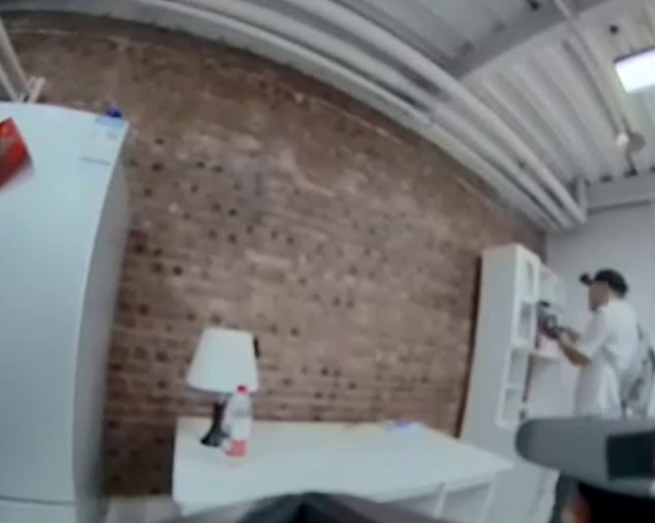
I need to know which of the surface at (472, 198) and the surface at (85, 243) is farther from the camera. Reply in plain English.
Given the surface at (472, 198) and the surface at (85, 243), the farther one from the lens is the surface at (472, 198).

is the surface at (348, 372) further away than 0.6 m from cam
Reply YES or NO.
YES

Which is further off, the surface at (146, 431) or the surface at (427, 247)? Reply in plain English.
Seen from the camera, of the surface at (146, 431) and the surface at (427, 247) the further one is the surface at (427, 247).

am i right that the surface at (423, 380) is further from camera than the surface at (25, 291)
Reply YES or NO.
YES

